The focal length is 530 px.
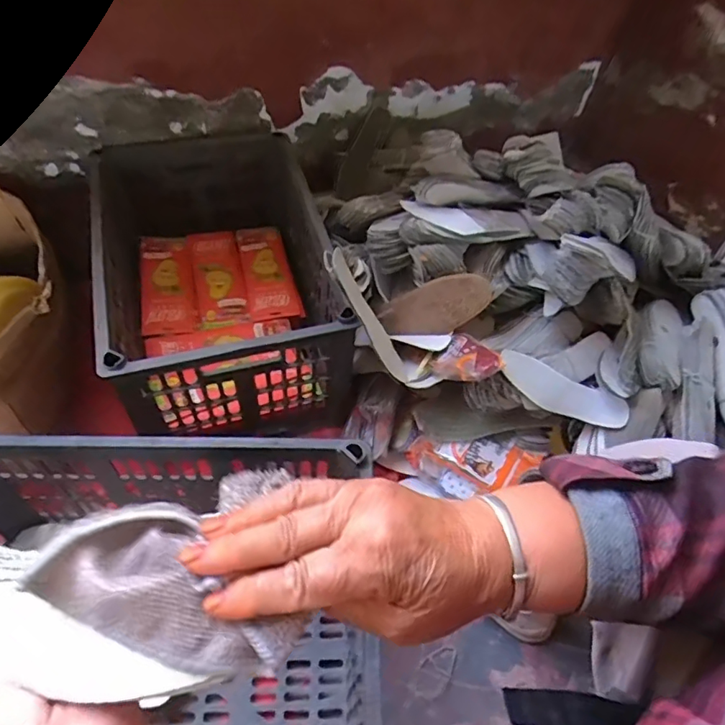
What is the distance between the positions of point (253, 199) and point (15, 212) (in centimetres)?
41.1

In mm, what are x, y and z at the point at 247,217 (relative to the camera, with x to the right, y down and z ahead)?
(-236, -298, 1085)

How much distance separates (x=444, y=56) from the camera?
50.88 inches

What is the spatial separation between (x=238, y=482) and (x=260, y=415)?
57.6 cm

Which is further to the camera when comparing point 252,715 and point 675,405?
point 675,405

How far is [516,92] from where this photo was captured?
1.48m

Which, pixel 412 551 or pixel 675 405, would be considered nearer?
pixel 412 551

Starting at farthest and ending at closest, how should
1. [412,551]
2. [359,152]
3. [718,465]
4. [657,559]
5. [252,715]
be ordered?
[359,152] → [252,715] → [718,465] → [657,559] → [412,551]

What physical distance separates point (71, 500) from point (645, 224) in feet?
2.99

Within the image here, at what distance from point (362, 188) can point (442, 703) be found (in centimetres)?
95.7

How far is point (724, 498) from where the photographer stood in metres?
0.28

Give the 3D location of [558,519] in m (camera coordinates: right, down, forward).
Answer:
(0.102, 0.082, 0.273)

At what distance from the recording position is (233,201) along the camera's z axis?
41.88 inches

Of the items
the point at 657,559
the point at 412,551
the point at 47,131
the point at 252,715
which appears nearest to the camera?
the point at 412,551

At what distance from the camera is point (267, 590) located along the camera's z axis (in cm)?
23.1

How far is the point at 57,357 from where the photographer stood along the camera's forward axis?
0.82m

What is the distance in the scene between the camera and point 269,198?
3.500 ft

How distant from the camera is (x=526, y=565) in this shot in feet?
0.84

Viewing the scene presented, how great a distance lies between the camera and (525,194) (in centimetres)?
90.1

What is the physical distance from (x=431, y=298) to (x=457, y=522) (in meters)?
0.57

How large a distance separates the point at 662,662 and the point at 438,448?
445mm

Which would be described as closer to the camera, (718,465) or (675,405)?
(718,465)

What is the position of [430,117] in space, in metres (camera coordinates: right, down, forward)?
(0.170, -0.612, 1.317)
